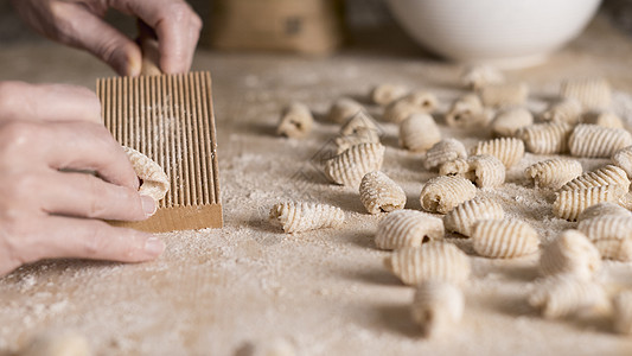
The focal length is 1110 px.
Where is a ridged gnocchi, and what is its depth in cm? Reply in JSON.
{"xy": [429, 264], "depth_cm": 45.5}
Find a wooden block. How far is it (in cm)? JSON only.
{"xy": [170, 142], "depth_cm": 53.2}
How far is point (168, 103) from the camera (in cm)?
55.1
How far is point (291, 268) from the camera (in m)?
0.479
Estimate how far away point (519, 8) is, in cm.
70.8
